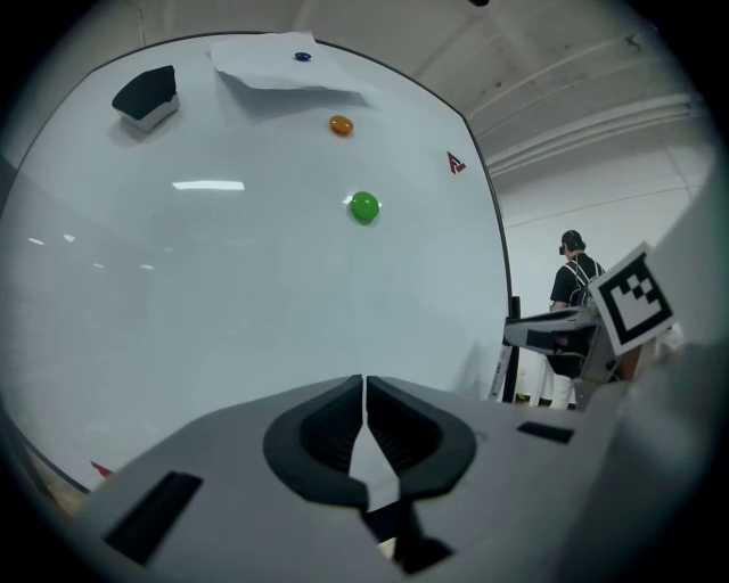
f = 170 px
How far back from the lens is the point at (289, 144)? Around 13.7 centimetres
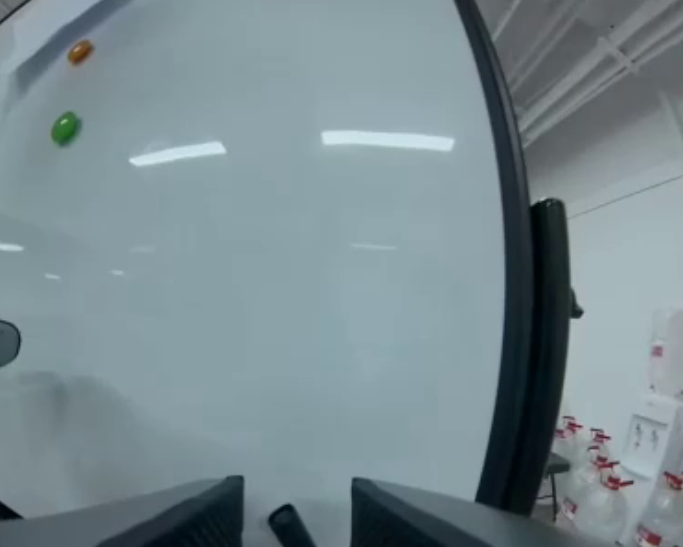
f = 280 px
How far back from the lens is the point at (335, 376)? Around 14.5 centimetres
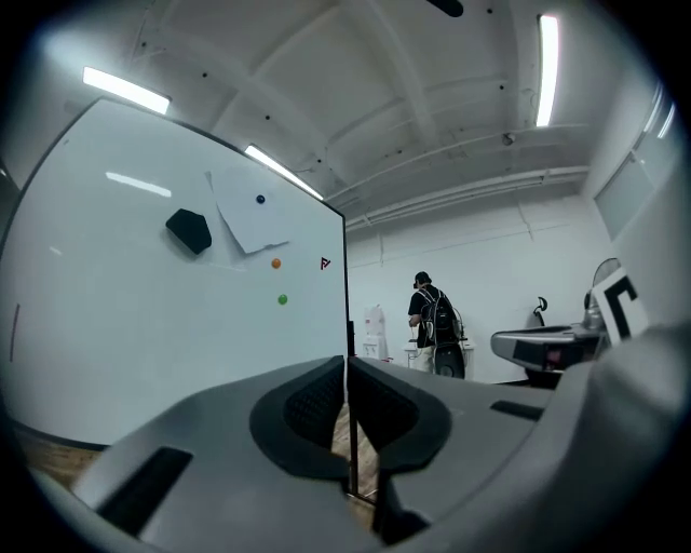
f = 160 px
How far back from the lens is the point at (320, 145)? Around 225.7 centimetres
